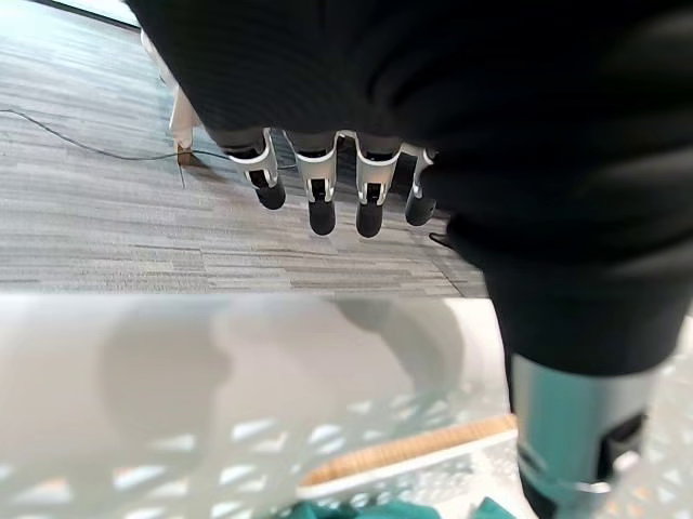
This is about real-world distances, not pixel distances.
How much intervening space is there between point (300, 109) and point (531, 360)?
77 mm

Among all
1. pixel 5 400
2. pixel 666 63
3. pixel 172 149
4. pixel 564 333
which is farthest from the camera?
pixel 172 149

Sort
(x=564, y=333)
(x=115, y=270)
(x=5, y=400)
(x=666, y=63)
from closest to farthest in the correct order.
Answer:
(x=666, y=63) → (x=564, y=333) → (x=5, y=400) → (x=115, y=270)

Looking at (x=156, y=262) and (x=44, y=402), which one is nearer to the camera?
(x=44, y=402)

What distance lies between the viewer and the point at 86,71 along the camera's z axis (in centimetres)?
105.6

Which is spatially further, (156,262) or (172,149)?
(172,149)

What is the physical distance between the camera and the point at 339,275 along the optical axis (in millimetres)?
1027

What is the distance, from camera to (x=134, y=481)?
0.457 feet

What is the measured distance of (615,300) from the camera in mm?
61

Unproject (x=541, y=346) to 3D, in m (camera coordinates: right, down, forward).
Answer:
(0.041, 0.015, 0.074)

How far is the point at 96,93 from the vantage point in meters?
1.029

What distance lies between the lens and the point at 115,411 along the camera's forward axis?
0.149 meters

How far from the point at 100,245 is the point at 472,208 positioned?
934 mm

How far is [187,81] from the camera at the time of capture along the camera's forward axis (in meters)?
0.073

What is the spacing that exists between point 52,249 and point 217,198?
0.402 metres

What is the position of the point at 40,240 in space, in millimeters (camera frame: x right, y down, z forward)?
(-671, -83, 727)

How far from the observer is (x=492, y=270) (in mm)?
74

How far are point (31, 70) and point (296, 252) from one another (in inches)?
36.85

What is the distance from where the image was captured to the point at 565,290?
6.4 cm

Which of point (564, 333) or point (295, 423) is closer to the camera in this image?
point (564, 333)

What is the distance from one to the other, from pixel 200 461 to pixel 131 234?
2.777 ft

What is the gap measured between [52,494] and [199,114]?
15.1 centimetres

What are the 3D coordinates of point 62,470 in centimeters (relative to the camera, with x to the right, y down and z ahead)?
(-11.4, 7.5, 13.2)
